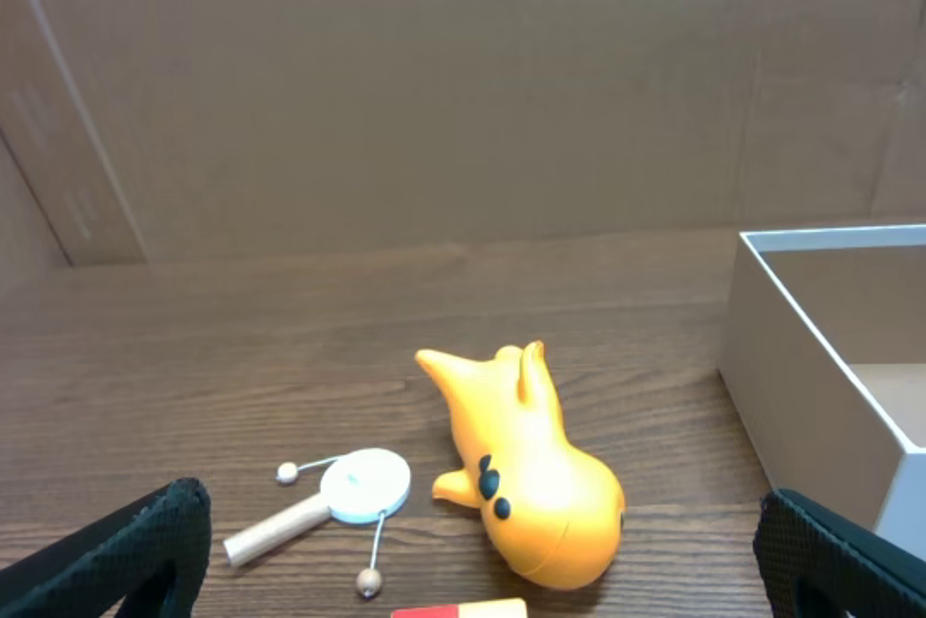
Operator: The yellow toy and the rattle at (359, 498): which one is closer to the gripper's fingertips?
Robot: yellow toy
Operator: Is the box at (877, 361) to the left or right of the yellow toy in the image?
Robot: right
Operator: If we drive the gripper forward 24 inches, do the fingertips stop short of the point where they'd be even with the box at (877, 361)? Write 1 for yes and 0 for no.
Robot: 0
